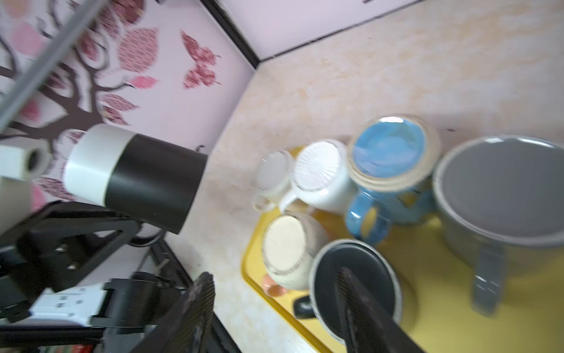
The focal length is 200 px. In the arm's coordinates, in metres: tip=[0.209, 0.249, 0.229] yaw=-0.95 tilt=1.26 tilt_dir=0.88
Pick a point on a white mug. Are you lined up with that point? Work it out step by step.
White mug: pixel (324, 186)
Where the gripper would land, going straight down: (387, 317)
Error right in the image ≈ -0.009 m
Error up in the image ≈ 0.121 m
Image right, in the arm's axes = (cos(yaw), sin(yaw)) = (cos(-0.95), sin(-0.95)) = (0.582, -0.813)
Image up, in the arm's axes = (-sin(yaw), cos(yaw)) = (0.813, 0.582)
Move = error right × image right + error up × image up = -0.009 × (0.582, -0.813) + 0.121 × (0.813, 0.582) = (0.093, 0.078) m
Goal = tip + move = (0.209, 0.249) + (0.093, 0.078) = (0.302, 0.327) m
Length of the move = √(0.093² + 0.078²) = 0.121 m
Lined up (within 0.02 m)? 0.121 ≥ 0.02, so no
